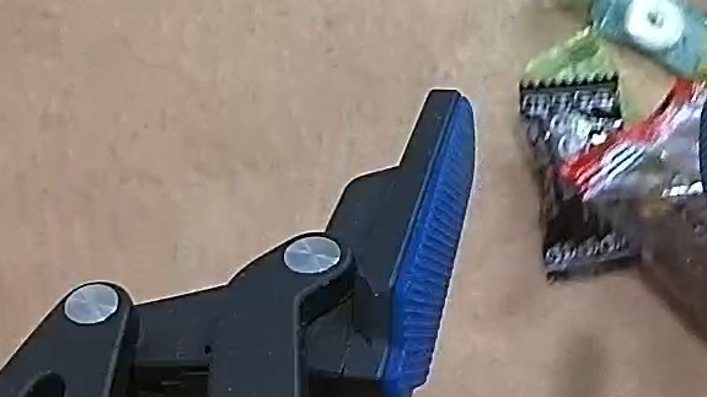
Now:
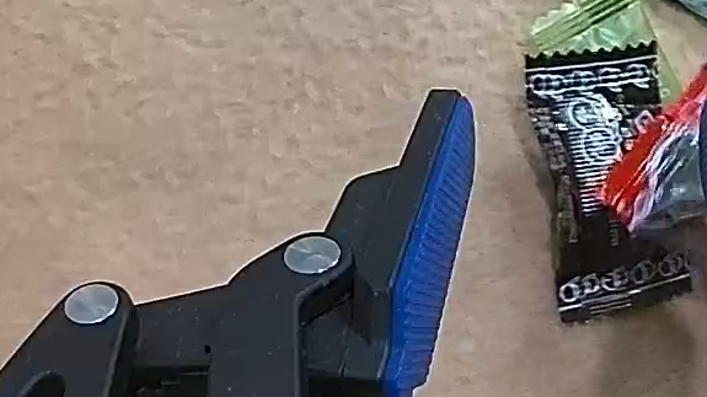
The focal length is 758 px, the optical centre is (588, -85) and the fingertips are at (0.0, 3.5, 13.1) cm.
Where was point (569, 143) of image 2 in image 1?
[551, 146]
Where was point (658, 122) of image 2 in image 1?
[617, 133]
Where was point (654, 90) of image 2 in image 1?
[617, 110]
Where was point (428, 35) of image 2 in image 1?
[450, 70]
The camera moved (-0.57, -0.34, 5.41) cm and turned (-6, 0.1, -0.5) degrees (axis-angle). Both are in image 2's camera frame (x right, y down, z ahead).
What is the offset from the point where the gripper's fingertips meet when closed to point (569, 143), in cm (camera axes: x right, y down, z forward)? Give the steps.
In image 1: (551, 146)
Lens distortion: small
Corrected for the turn = (551, 146) rotated by (6, -0.1, 0.5) degrees = (549, 61)
Parallax in y = 61 - 143 = -82 px
Pixels from centre = 61 - (-85) = 146 px
Depth = (focal length * move down - pixels from centre * move ahead) / parallax = (758 * (-0.34) - 146 * 5.41) / (-82) = (-257.72 - 789.86) / (-82) = -1047.58 / (-82) = 12.8 cm
Right of the camera: about -0.3 cm
Down from the camera: about 4.0 cm
From the fingertips = (right, down, depth) - fingertips = (-0.3, 4.0, 12.8) - (0.0, 3.5, 13.1) = (-0.3, 0.5, -0.3) cm
Between the fingers? yes
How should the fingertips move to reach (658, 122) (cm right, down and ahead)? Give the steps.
In image 1: (617, 133)
Lens distortion: small
Corrected for the turn = (617, 133) rotated by (6, -0.1, 0.5) degrees = (613, 49)
Parallax in y = 49 - 122 = -73 px
Pixels from centre = 49 - (-85) = 134 px
Depth = (focal length * move down - pixels from centre * move ahead) / parallax = (758 * (-0.34) - 134 * 5.41) / (-73) = (-257.72 - 724.94) / (-73) = -982.66 / (-73) = 13.5 cm
Right of the camera = (x - centre x) * depth / focal length = (658 - 588) * 13.5 / 758 = 1.2 cm
Down from the camera = (y - centre y) * depth / focal length = (122 - (-85)) * 13.5 / 758 = 3.7 cm
From the fingertips = (right, down, depth) - fingertips = (1.2, 3.7, 13.5) - (0.0, 3.5, 13.1) = (1.2, 0.2, 0.4) cm
Between the fingers? yes
